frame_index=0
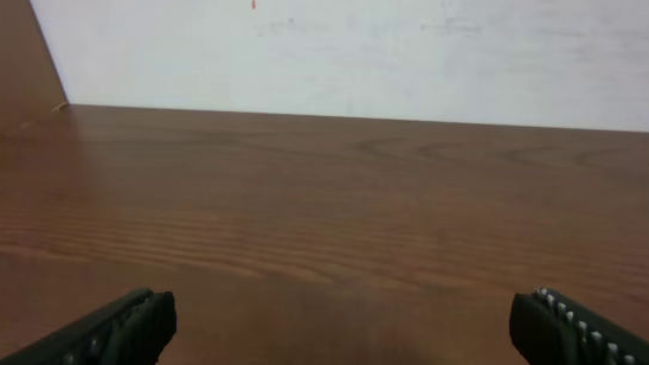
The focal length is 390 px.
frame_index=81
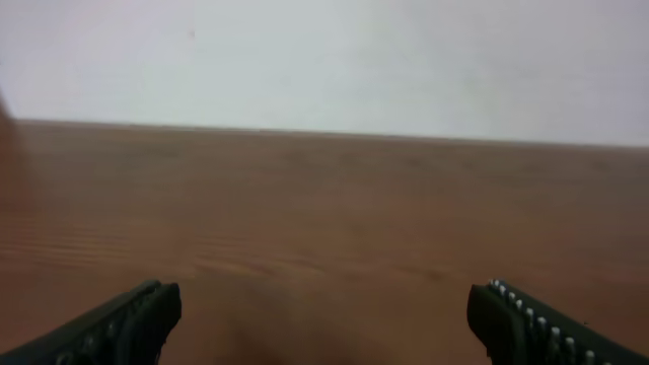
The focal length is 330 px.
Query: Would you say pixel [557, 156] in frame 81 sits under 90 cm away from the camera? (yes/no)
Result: Yes
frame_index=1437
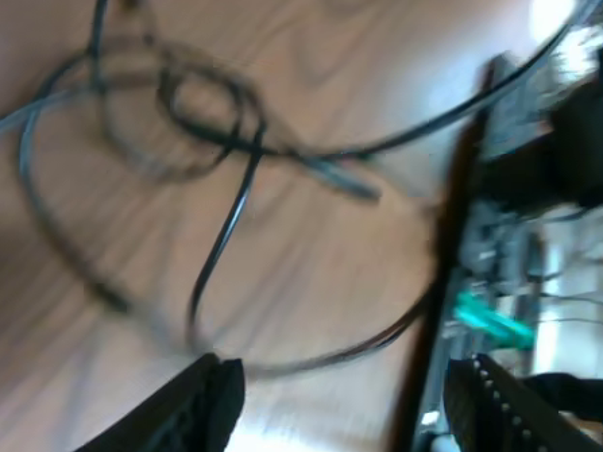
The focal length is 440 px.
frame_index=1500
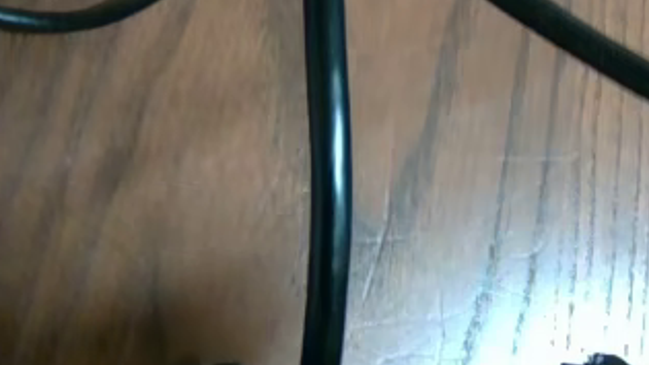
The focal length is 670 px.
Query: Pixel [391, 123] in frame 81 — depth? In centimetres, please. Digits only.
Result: 61.7
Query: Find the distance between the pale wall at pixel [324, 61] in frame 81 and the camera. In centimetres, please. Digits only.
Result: 56.0
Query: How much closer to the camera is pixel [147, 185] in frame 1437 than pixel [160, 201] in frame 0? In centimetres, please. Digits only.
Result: 15.6
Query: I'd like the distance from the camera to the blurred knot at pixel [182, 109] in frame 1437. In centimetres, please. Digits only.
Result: 30.0
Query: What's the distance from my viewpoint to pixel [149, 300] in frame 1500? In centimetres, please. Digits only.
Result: 14.9
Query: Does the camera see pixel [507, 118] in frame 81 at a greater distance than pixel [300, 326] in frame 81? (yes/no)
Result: Yes
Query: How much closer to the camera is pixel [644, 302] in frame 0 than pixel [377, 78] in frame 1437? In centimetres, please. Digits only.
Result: 10.9
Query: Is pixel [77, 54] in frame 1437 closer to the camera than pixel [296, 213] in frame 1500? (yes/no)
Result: No
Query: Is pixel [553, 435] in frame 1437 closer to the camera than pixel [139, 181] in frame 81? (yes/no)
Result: Yes
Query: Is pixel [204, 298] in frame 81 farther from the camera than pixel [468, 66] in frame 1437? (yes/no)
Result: No
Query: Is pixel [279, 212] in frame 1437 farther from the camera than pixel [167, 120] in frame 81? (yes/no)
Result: No
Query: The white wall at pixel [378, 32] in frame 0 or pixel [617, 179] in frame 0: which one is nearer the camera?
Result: pixel [617, 179] in frame 0
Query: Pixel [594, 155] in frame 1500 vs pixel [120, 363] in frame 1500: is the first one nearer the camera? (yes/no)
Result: No
